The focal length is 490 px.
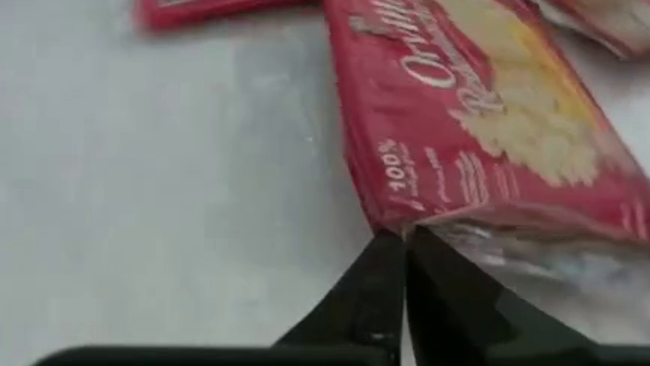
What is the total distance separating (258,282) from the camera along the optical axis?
0.455ft

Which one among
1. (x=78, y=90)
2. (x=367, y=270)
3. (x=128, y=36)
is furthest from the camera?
(x=128, y=36)

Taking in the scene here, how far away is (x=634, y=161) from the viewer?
0.138 m

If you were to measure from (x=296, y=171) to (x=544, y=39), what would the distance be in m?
0.103

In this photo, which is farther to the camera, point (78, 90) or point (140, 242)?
point (78, 90)

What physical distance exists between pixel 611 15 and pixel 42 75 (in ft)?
0.757

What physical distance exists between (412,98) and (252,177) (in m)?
0.059

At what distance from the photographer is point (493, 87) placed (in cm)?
14.7

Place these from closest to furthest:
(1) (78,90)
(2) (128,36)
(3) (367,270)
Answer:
(3) (367,270) → (1) (78,90) → (2) (128,36)

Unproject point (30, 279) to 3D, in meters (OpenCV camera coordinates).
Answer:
(-0.082, 0.027, 0.140)

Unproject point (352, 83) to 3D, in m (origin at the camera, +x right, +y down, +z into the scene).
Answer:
(0.008, -0.029, 0.138)

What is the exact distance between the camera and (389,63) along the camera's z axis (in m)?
0.146

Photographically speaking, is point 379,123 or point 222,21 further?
point 222,21

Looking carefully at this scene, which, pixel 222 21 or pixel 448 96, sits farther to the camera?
pixel 222 21

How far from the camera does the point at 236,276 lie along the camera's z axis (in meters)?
0.140

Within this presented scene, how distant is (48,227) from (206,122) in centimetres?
6.0

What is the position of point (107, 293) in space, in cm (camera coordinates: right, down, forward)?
(-6.0, 3.0, 13.7)

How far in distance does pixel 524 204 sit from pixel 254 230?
78 millimetres

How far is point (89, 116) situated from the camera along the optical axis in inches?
7.04

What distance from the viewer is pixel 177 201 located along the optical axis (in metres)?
0.156

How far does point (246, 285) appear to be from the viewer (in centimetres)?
13.8

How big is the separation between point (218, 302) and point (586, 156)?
11.1cm

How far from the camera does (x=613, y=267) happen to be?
132 millimetres
